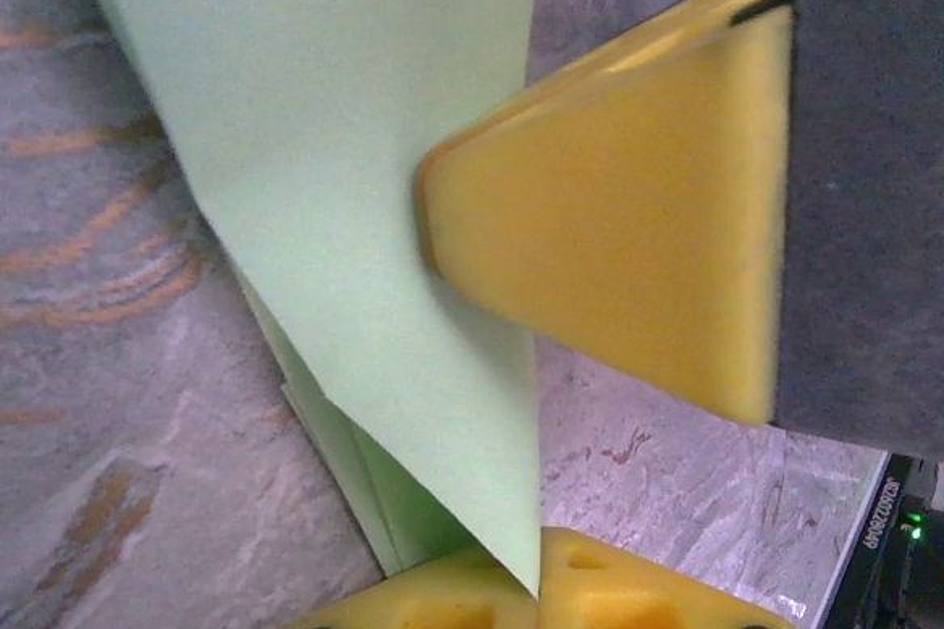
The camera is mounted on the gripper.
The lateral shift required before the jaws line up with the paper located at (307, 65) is 0.022 metres left.
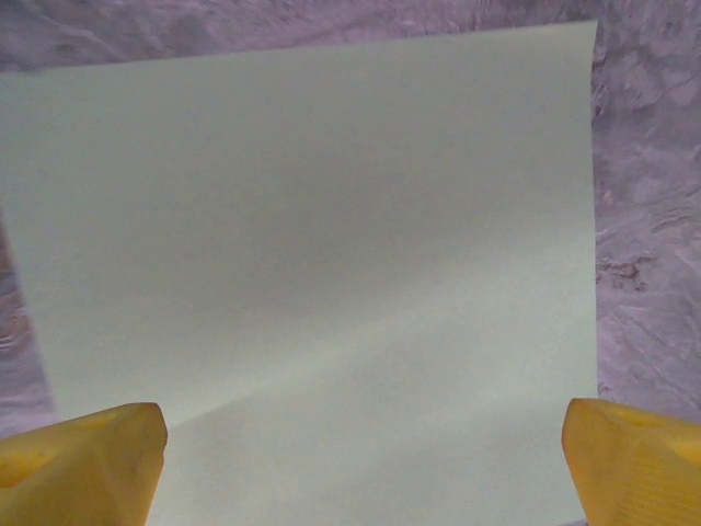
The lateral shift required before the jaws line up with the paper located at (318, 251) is 0.015 metres left.
